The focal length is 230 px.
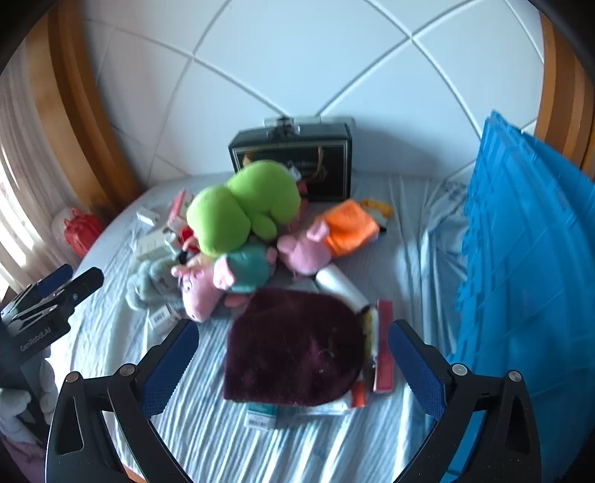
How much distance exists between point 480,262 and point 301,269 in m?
0.277

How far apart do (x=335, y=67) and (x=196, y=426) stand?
0.795m

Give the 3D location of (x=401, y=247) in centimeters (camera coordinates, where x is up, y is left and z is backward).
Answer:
(1.3, -21.7, -42.4)

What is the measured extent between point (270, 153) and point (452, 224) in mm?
453

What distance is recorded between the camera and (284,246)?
385 mm

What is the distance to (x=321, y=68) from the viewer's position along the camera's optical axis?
43.4 centimetres

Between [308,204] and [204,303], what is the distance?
33.1 centimetres

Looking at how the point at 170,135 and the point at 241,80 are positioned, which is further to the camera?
the point at 170,135

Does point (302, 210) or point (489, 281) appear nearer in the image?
point (489, 281)

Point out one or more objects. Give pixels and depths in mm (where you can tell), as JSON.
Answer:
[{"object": "dark maroon fuzzy mat", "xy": [294, 346], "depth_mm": 264}, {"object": "blue crate", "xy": [521, 260]}]

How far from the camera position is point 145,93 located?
50.8cm

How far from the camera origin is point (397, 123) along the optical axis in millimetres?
502

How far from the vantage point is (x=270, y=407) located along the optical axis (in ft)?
0.825

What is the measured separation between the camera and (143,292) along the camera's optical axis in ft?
1.215

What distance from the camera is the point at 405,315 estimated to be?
330mm

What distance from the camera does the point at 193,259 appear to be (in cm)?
39.4

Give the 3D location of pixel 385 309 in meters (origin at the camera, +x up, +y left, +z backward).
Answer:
(-0.083, -0.137, -0.315)

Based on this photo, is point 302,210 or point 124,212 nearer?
point 302,210
